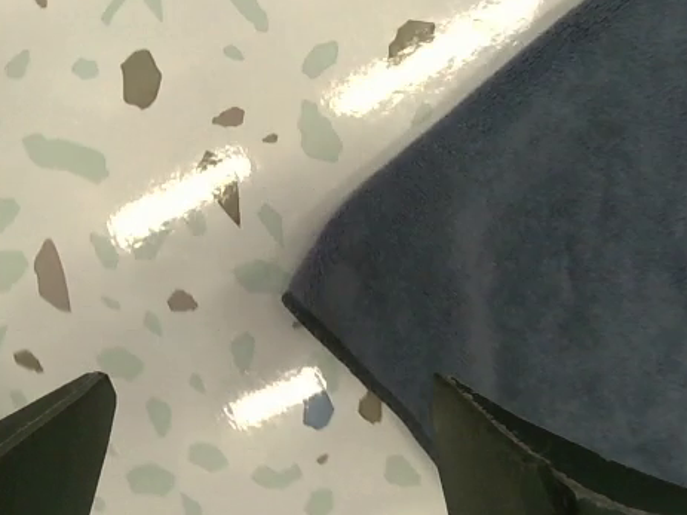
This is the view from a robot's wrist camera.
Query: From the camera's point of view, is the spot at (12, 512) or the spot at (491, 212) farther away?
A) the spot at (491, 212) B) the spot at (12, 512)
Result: A) the spot at (491, 212)
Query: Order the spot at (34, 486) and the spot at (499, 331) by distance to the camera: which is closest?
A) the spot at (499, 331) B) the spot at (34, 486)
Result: B) the spot at (34, 486)
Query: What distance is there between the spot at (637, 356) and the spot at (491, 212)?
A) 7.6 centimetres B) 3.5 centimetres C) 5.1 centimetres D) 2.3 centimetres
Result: A) 7.6 centimetres
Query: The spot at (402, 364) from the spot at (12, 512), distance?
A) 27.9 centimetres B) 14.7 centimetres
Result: B) 14.7 centimetres
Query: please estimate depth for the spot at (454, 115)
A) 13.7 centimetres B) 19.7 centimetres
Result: B) 19.7 centimetres
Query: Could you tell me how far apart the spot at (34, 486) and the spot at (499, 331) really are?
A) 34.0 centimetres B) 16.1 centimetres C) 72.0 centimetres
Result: B) 16.1 centimetres
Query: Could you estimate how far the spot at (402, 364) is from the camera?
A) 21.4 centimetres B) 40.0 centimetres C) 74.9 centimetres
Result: A) 21.4 centimetres
